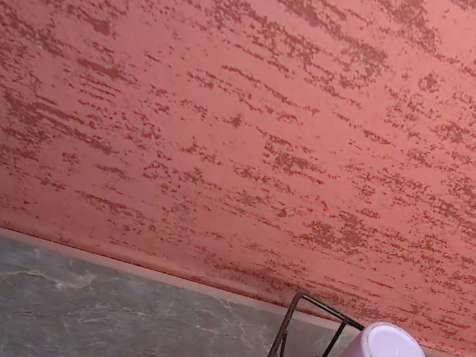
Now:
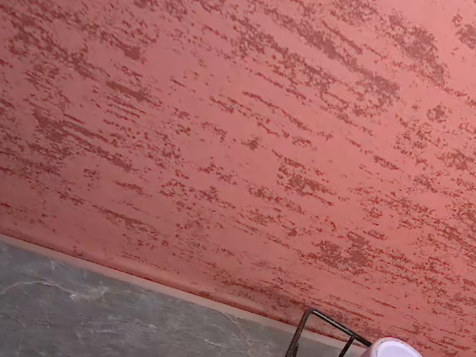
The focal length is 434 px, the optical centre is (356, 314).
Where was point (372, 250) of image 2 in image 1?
[365, 229]
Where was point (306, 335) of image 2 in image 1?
[300, 319]
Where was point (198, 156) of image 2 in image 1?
[179, 136]
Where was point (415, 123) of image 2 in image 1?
[406, 94]
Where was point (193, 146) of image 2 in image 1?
[173, 125]
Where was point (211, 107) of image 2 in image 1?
[189, 83]
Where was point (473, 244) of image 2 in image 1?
[471, 220]
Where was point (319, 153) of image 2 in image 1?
[306, 129]
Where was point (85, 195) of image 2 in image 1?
[66, 180]
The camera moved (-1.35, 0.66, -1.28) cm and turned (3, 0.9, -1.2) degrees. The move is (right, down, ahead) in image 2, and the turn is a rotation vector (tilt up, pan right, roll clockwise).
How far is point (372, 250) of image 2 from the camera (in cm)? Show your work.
Match in image 1: (365, 229)
Lens distortion: small, but non-square pixels can throw off triangulation
Depth ≈ 49.0 cm
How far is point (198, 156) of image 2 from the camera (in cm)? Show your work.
Match in image 1: (179, 136)
Lens distortion: small, but non-square pixels can throw off triangulation
Depth ≈ 40.3 cm
